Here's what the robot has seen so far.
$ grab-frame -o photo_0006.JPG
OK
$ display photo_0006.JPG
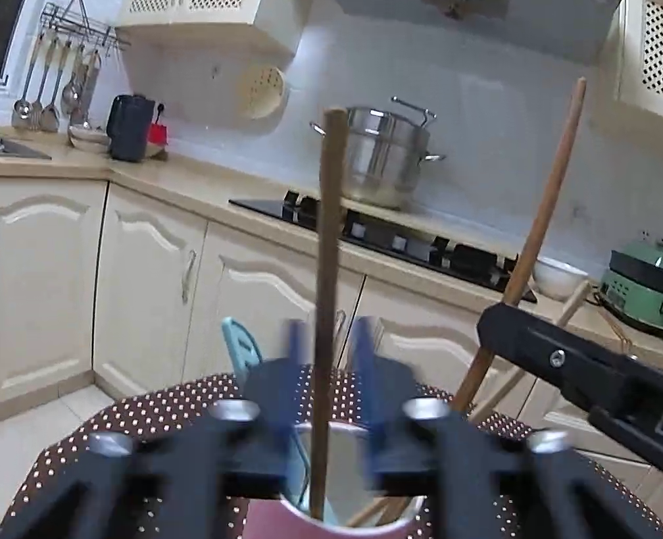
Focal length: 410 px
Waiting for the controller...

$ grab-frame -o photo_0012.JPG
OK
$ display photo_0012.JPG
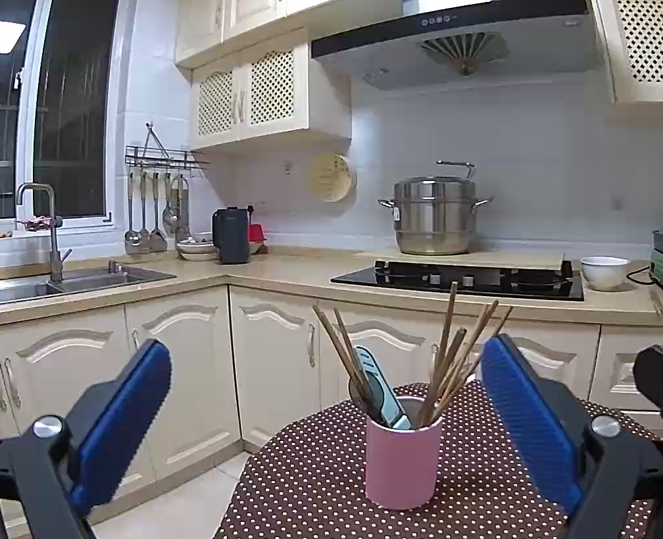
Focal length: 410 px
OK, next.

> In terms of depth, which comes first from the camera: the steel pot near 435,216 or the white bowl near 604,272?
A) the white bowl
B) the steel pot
A
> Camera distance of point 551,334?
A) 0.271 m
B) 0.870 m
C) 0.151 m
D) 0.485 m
B
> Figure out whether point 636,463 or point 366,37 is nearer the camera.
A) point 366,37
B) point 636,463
B
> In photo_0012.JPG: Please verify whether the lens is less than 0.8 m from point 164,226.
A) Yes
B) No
B
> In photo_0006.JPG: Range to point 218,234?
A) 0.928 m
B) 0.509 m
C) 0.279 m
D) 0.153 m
A
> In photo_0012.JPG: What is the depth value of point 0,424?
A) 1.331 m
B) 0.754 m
B
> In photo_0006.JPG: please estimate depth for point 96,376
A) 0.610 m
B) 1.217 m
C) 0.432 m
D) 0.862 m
B
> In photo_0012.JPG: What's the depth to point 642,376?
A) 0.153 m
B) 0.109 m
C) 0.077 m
B
